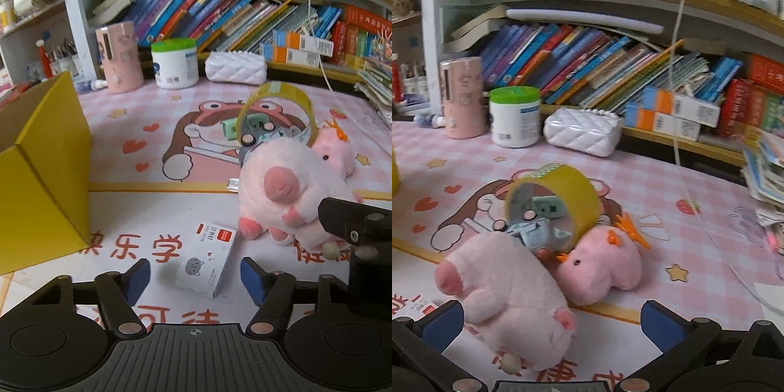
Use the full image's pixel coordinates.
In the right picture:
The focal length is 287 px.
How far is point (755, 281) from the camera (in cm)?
26.1
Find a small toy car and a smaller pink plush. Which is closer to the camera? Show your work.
Small toy car: pixel (536, 235), depth ≈ 25.0 cm
Smaller pink plush: pixel (603, 268), depth ≈ 22.4 cm
Depths: 22.4 < 25.0
Closer: smaller pink plush
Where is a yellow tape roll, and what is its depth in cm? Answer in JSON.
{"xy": [561, 196], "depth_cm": 23.5}
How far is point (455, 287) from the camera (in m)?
0.169
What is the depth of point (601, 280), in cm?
22.4
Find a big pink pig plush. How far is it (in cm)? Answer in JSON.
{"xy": [507, 291], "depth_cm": 17.4}
